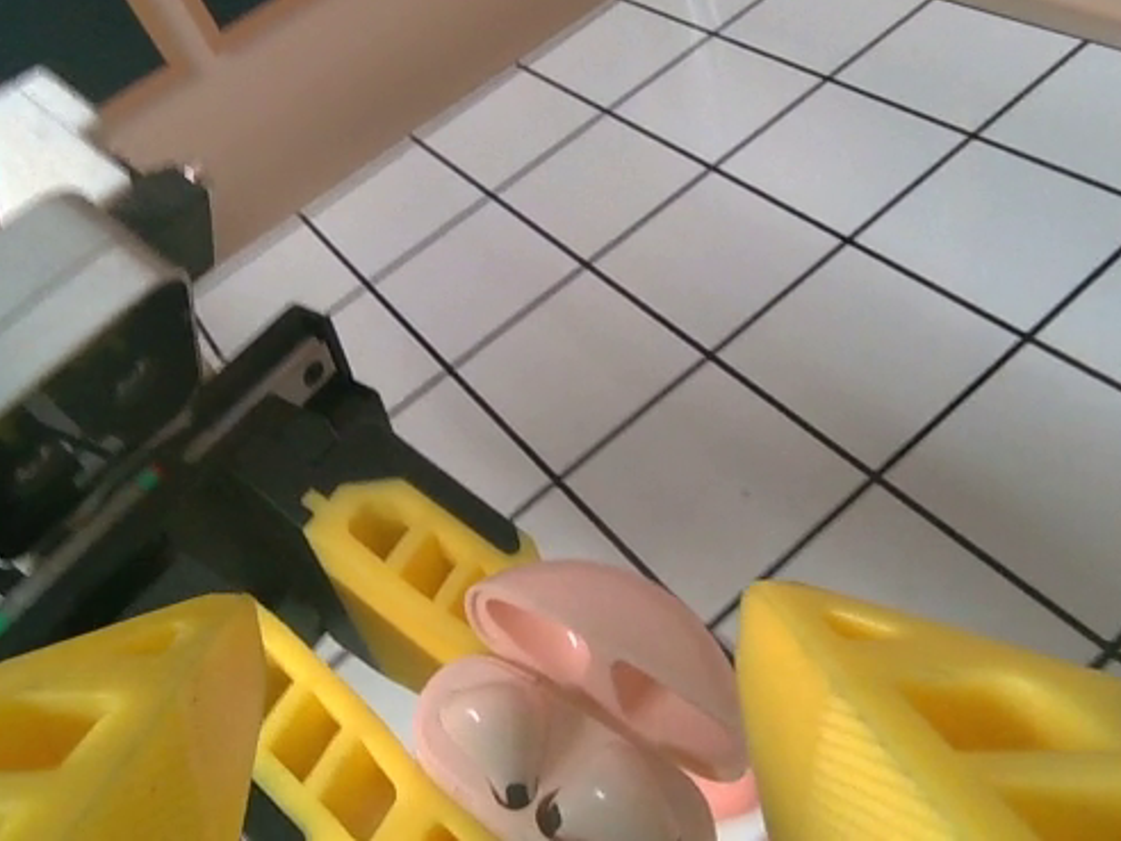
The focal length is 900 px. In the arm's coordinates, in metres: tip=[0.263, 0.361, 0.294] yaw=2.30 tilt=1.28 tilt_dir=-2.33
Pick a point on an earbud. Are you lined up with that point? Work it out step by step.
Earbud: pixel (493, 721)
Where the gripper would land if it went straight down: (594, 787)
Gap right in the picture ≈ -0.013 m
Gap up in the picture ≈ 0.009 m
Picture right, in the arm's axes = (cos(yaw), sin(yaw)) = (cos(2.30), sin(2.30)) = (-0.666, 0.746)
Picture up, in the arm's axes = (-sin(yaw), cos(yaw)) = (-0.746, -0.666)
Move = gap right · picture right + gap up · picture up = -0.013 · (-0.666, 0.746) + 0.009 · (-0.746, -0.666) = (0.002, -0.016) m
New position = tip + move = (0.263, 0.361) + (0.002, -0.016) = (0.265, 0.345) m
Distance to move = √(0.002² + (-0.016)²) = 0.016 m
Lined up (within 0.02 m)? 0.016 < 0.02, so yes
